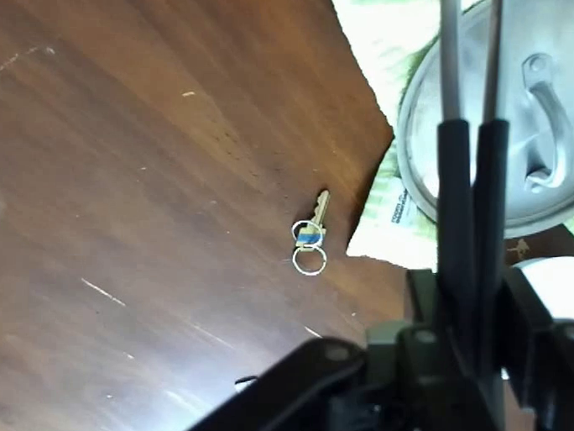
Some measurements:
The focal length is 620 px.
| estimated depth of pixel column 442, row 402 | 9.4 centimeters |
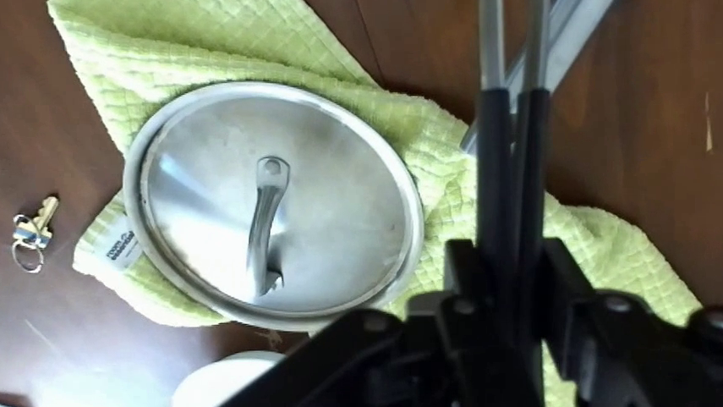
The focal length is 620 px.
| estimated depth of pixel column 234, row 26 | 35.0 centimeters |
